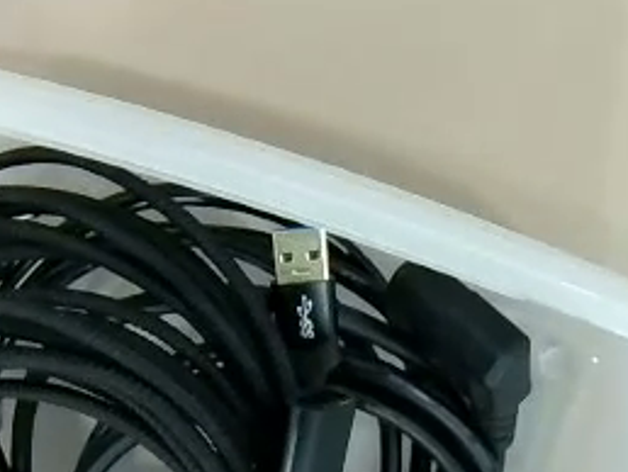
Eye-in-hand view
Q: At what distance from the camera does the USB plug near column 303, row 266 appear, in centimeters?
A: 19.9 cm
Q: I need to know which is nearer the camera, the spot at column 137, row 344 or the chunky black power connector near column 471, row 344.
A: The spot at column 137, row 344
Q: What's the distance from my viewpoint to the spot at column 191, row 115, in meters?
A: 0.271 m
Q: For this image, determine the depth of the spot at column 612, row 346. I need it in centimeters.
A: 27.7 cm
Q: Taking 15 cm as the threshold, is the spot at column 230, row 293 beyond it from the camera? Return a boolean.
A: True
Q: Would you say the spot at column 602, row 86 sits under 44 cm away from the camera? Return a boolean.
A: True
